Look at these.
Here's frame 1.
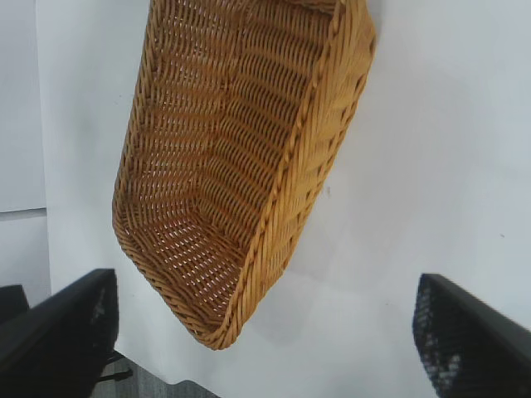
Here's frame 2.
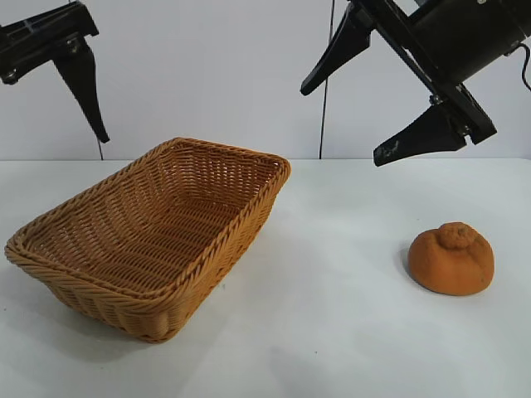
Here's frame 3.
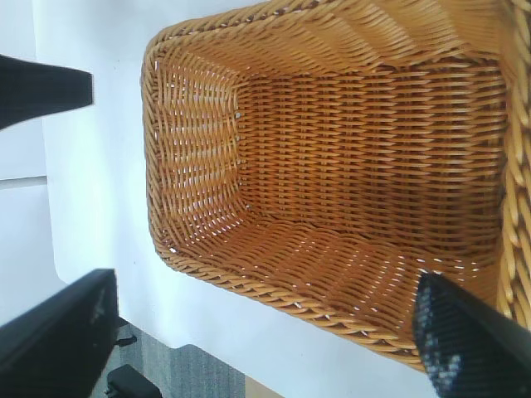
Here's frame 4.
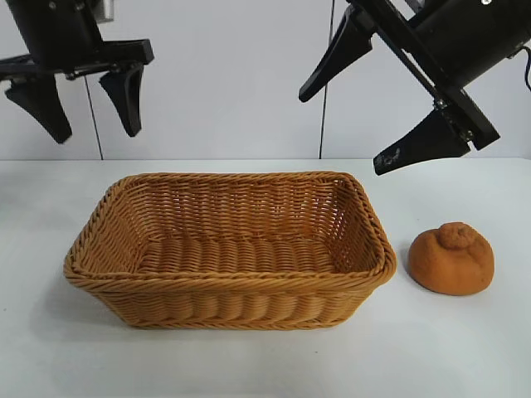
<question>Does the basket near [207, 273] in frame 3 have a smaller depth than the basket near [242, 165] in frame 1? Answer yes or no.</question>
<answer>yes</answer>
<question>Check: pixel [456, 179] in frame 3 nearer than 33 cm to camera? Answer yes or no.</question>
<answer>yes</answer>
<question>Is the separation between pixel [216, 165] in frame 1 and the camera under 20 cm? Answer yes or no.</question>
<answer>no</answer>
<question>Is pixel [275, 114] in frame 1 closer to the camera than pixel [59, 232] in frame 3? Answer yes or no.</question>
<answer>yes</answer>
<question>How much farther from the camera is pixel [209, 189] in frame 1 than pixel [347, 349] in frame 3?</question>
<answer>7.8 cm</answer>
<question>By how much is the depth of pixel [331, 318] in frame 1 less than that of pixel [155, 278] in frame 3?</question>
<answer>16.8 cm</answer>
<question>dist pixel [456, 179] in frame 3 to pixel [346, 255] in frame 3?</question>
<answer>8.7 cm</answer>
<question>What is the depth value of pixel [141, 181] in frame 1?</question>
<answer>37.4 cm</answer>
